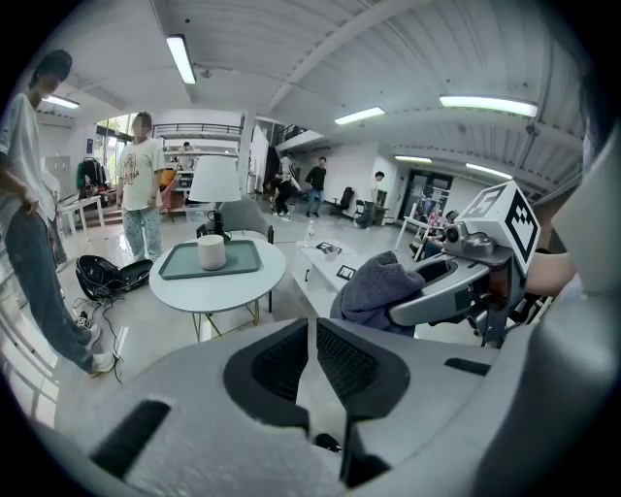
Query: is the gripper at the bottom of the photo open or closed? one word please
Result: closed
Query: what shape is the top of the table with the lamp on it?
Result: the tabletop is round.
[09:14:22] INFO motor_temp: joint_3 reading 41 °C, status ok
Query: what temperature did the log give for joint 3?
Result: 41 °C
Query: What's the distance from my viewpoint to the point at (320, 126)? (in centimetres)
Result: 357.2 cm
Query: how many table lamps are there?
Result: just one lamp
